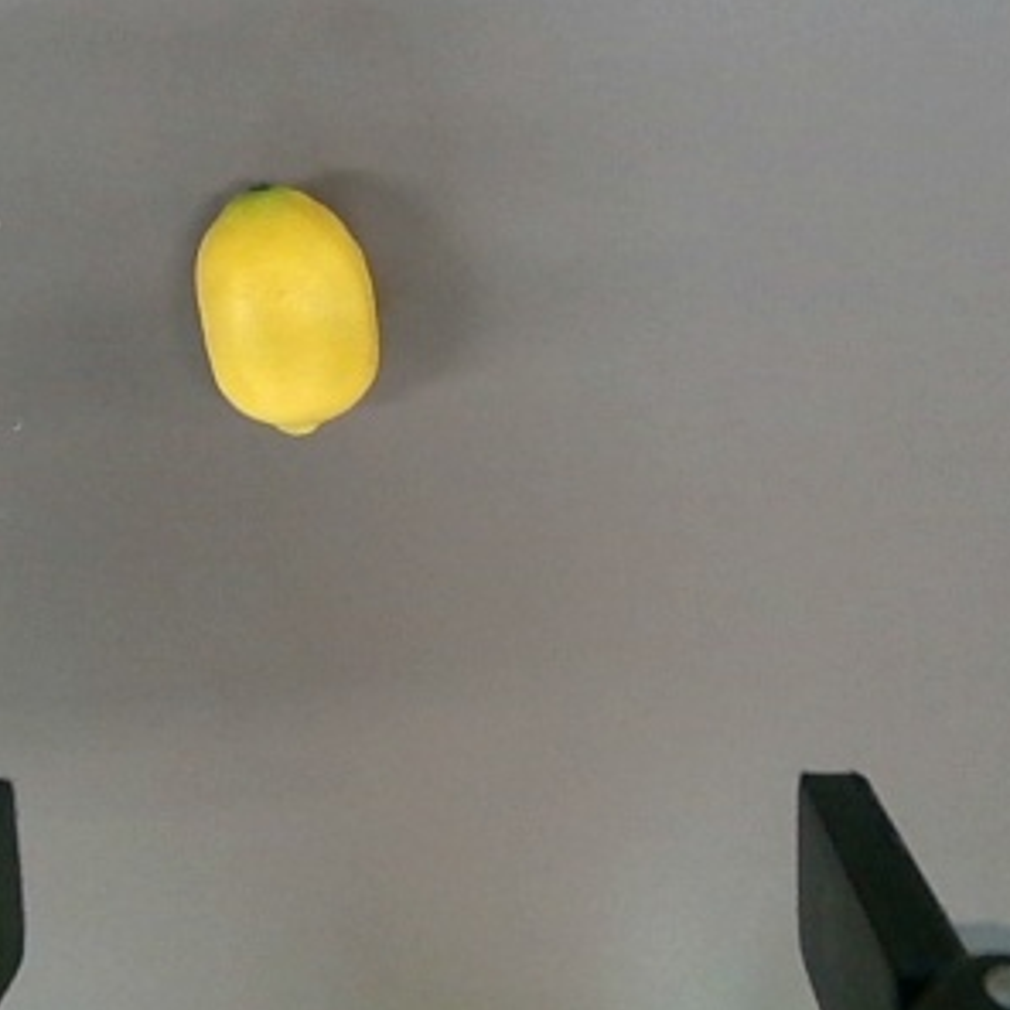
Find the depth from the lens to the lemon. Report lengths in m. 0.444 m
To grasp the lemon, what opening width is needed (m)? 0.058 m
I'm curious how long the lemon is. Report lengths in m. 0.086 m
